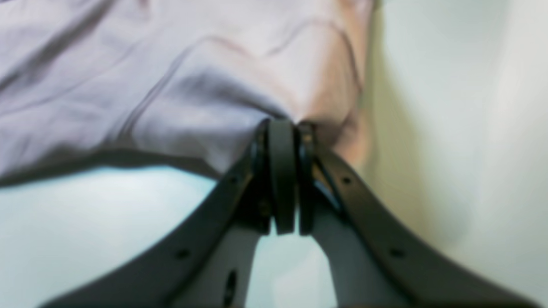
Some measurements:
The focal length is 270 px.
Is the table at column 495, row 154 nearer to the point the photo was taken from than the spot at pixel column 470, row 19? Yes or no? Yes.
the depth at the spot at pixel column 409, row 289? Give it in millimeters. ~46 mm.
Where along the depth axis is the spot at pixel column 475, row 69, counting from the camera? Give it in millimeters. ~194 mm.
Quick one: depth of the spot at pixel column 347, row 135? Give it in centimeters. ~17.9 cm.
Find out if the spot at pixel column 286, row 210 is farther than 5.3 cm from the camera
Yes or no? Yes.
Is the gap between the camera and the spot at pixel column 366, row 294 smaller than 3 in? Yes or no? Yes.
